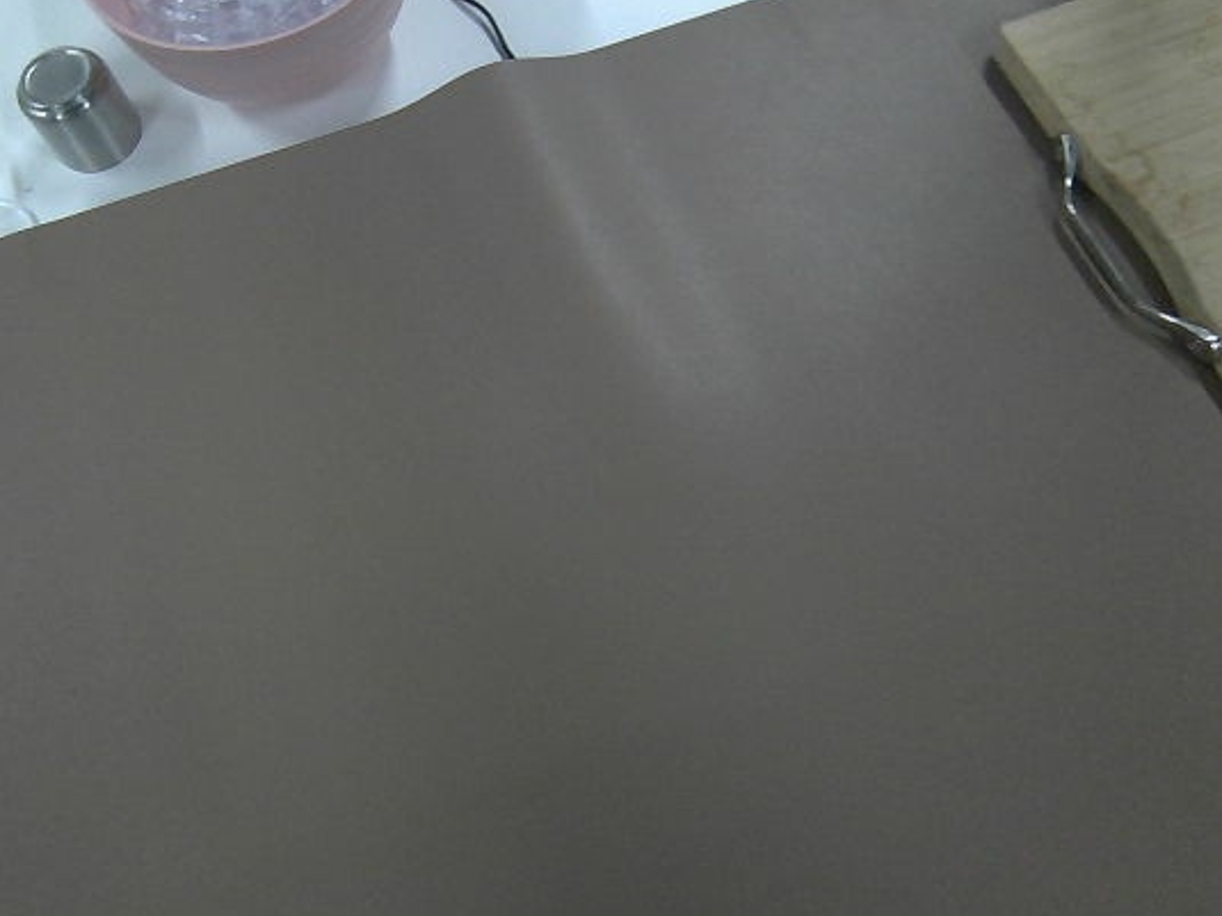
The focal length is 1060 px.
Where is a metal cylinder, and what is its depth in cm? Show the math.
Location: (71, 99)
Edge pixels: (44, 136), (114, 80)
Span in pixels = √((114 - 44)² + (136 - 80)²) = 90 px
Physical span ≈ 5.3 cm
Distance = focal length × physical span / span in pixels = 1060 × 5.3 / 90 = 62.4 cm
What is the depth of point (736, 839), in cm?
38.1
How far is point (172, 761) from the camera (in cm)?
41.4
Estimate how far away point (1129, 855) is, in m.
0.36
